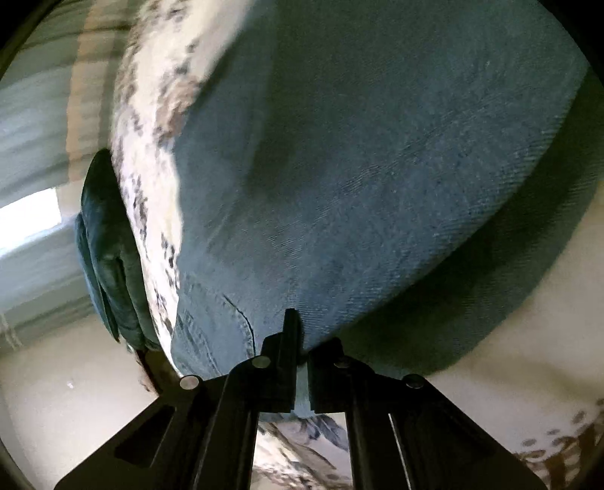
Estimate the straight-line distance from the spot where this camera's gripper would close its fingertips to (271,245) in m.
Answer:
0.05

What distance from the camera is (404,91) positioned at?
7.0 centimetres

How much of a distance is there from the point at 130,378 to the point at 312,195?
2542mm

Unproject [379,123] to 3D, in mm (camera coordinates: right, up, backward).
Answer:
(34, 56, -84)

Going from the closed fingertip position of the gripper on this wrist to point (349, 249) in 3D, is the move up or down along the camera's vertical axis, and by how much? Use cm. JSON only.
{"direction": "up", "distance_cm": 3.9}

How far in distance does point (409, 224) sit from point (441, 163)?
2.7cm

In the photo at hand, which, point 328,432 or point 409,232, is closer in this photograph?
point 409,232

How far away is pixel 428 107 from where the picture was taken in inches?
2.57

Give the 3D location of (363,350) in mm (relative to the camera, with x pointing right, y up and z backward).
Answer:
(38, -57, -129)

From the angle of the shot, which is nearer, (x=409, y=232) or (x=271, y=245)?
(x=409, y=232)

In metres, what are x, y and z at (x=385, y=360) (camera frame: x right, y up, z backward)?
(0.051, -0.062, -0.122)

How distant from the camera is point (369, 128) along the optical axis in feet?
0.29

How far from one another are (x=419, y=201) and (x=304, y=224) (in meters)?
0.06

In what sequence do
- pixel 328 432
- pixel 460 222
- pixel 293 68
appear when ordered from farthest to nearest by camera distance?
1. pixel 328 432
2. pixel 293 68
3. pixel 460 222

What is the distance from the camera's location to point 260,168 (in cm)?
14.4

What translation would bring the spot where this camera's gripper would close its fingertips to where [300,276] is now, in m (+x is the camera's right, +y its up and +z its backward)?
(-0.001, 0.025, 0.002)

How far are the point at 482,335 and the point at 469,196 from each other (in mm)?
69

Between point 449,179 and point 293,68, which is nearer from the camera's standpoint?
point 449,179

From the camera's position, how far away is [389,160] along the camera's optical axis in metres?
0.09

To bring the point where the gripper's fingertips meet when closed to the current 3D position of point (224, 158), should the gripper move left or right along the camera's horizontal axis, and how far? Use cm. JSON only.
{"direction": "left", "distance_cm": 6.3}

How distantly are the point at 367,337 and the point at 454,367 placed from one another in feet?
0.18

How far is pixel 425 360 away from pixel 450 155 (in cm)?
10.3

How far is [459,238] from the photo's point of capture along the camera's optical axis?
0.224 feet

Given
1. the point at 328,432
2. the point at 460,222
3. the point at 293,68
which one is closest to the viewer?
the point at 460,222

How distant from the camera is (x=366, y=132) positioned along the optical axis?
0.09m

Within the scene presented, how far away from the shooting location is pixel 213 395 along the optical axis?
2.39 inches

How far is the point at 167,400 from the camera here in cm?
5.0
